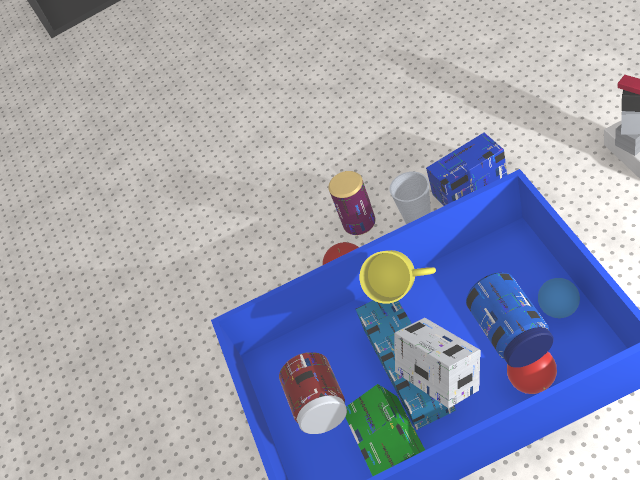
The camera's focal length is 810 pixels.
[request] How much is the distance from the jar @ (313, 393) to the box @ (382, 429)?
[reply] Around 0.12 meters
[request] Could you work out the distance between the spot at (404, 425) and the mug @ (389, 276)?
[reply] Around 0.26 meters
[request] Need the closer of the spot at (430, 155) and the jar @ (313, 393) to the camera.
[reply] The jar @ (313, 393)
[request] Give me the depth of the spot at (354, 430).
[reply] Around 1.26 meters
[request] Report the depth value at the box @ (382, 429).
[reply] Around 1.23 meters
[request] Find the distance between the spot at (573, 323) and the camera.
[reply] Around 1.34 meters
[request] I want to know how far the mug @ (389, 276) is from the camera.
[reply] Around 1.38 meters
